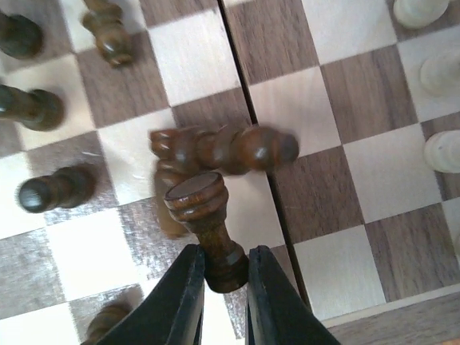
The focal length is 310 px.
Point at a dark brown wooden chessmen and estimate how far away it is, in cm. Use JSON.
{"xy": [196, 201], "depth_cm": 8.0}
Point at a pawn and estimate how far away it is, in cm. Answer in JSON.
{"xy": [69, 187], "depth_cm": 10.6}
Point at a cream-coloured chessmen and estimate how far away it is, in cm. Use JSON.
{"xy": [424, 1], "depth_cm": 10.3}
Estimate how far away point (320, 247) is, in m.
0.116
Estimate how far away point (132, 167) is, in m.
0.119
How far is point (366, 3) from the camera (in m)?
0.115
